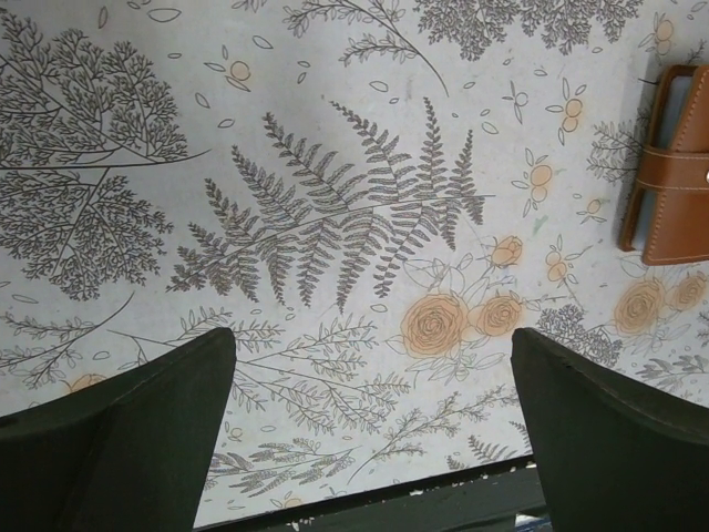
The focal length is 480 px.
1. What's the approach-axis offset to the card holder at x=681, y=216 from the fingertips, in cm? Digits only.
11.2
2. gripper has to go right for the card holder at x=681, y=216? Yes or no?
Yes.
